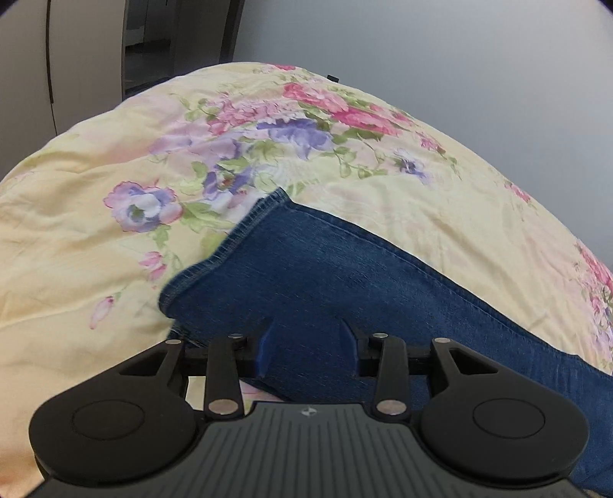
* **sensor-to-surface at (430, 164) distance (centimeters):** 46.9
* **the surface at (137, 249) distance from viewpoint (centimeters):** 22.0
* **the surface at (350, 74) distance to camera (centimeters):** 150.8
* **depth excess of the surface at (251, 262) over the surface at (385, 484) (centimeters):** 19.6
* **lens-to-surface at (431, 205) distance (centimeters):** 37.3
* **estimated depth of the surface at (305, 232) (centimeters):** 26.7
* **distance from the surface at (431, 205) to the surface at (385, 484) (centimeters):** 38.8
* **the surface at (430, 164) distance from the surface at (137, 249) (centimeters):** 47.6
